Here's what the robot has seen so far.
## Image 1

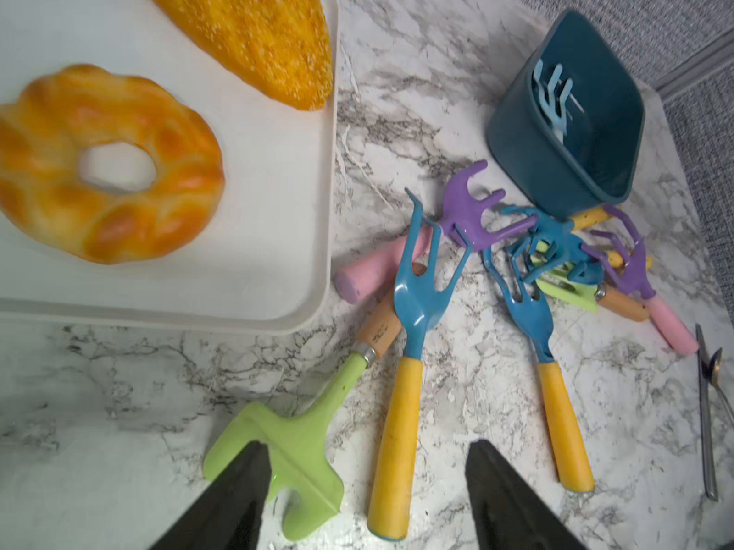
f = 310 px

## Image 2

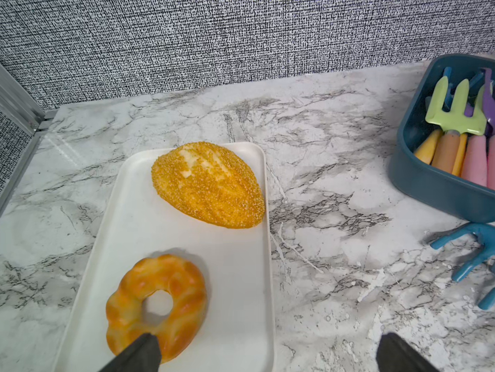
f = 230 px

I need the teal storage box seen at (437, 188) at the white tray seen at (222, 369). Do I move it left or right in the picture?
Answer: Left
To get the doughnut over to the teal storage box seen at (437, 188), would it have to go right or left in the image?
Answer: Right
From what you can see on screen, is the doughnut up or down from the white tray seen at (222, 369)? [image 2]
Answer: Up
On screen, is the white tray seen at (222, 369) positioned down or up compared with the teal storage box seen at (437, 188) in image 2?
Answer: Down
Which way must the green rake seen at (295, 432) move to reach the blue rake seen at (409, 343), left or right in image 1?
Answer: Right
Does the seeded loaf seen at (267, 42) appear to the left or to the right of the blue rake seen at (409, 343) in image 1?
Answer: Left
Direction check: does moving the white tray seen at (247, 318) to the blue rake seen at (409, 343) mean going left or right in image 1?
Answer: Right
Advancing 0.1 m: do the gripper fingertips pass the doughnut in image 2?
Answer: No
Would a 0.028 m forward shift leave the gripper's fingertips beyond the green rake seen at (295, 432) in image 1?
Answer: No
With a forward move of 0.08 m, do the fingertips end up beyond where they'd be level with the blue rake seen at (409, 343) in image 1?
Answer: No
